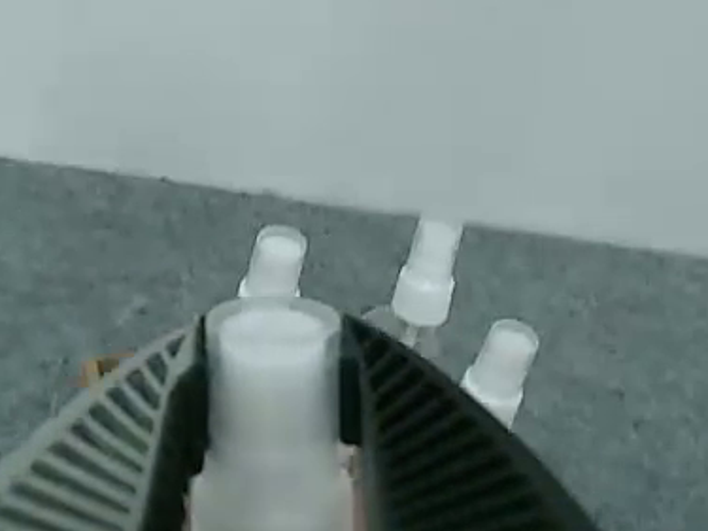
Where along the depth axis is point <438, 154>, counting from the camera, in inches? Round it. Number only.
23
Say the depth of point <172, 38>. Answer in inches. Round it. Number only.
19
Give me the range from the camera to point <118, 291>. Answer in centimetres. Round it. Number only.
45
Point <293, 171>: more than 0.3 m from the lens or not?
Yes
